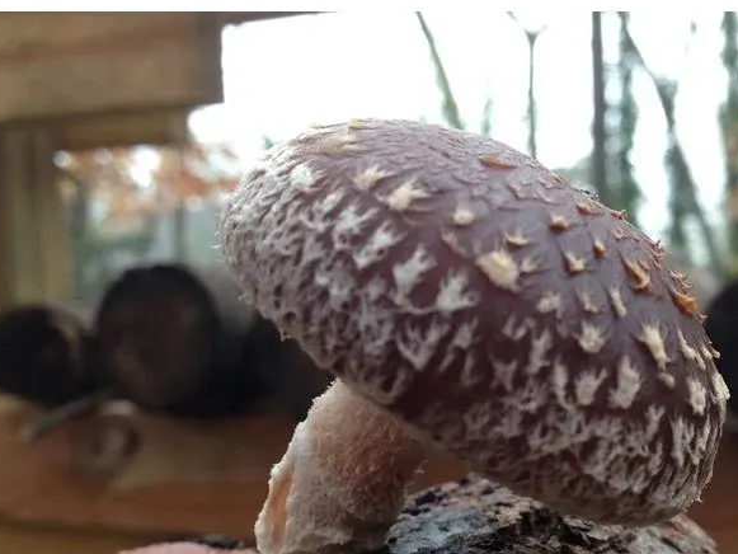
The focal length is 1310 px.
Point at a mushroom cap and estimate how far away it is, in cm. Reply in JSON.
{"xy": [487, 310], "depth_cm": 19.0}
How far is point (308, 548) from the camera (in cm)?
22.4
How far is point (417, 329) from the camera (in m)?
0.189
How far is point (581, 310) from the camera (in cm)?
19.4
